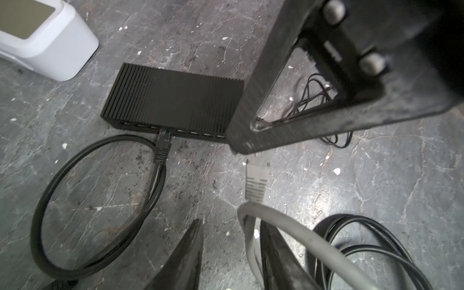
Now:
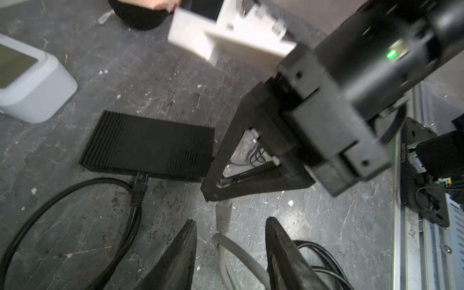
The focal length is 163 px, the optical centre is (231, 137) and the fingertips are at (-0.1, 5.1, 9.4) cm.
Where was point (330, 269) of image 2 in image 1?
[390, 250]
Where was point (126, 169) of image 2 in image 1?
[148, 124]
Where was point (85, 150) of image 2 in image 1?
[106, 103]
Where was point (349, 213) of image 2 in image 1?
[417, 187]
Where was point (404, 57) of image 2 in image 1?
out of view
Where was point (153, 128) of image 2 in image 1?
[175, 80]
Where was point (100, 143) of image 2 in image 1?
[121, 95]
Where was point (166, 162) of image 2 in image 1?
[190, 118]
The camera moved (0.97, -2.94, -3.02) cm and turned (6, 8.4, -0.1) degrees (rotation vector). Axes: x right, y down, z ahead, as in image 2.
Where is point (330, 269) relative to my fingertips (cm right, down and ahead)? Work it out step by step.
Match in image 1: (390, 250)
Lens distortion: small
With the camera's turn undone = (390, 250) rotated by (-6, -8.4, 0.1) degrees = (358, 261)
Parallax in x = 358 − 330 = 28 px
Pixels from centre = 358 − 231 = 127 px
Depth = (focal length × move right − pixels from centre × move ahead) ÷ parallax = (163 × 0.97 − 127 × (-3.02)) ÷ 28 = (158.11 − (-383.54)) ÷ 28 = 541.65 ÷ 28 = 19.3 cm
Right of the camera ≈ 11.7 cm
Down from the camera ≈ 14.7 cm
Offset = (right, down, depth) − fingertips = (11.7, 14.7, 19.3) − (-0.1, 5.1, 9.4) = (11.8, 9.6, 9.9) cm
If I closed now, would that point be between the fingertips? no
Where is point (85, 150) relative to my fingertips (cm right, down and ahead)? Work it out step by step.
Match in image 1: (106, 103)
Lens distortion: small, but non-square pixels can throw off triangulation
Depth ≈ 17.7 cm
Right of the camera = (x − centre x) × depth ÷ focal length = (85 − 231) × 17.7 ÷ 163 = -15.9 cm
Down from the camera = (y − centre y) × depth ÷ focal length = (150 − 137) × 17.7 ÷ 163 = 1.4 cm
Offset = (right, down, depth) − fingertips = (-15.9, 1.4, 17.7) − (-0.1, 5.1, 9.4) = (-15.8, -3.7, 8.3) cm
If I closed now, would that point be between the fingertips? no
